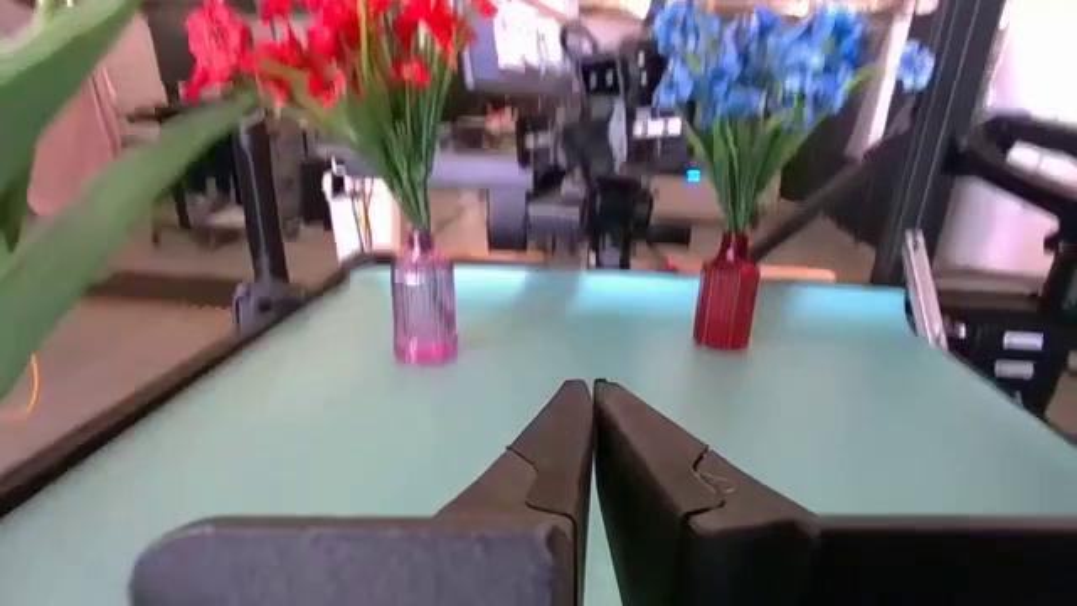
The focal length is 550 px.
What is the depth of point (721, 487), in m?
0.064
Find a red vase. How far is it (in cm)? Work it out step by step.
Position in the image: (726, 302)
Edge pixels: (718, 349), (737, 235)
Span in pixels = sqrt((737 - 718)^2 + (349 - 235)^2) = 116 px
Actual span ≈ 12.1 cm
Depth = focal length * actual span / span in pixels = 550 * 12.1 / 116 = 57.4 cm
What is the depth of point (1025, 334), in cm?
68.8
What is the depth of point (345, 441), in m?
0.409
